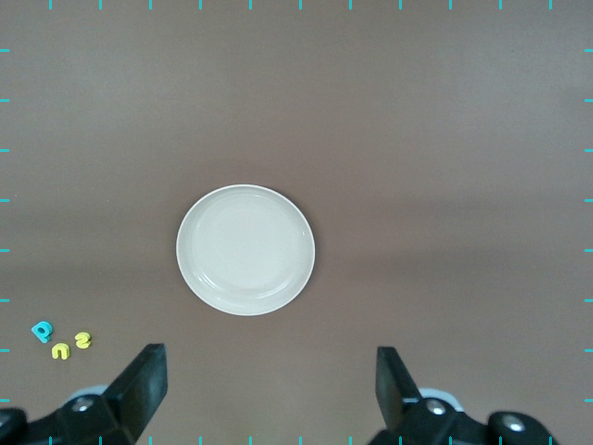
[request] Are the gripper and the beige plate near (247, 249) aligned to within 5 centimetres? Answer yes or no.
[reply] no
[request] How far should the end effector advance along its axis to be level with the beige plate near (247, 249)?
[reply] 37.2 centimetres
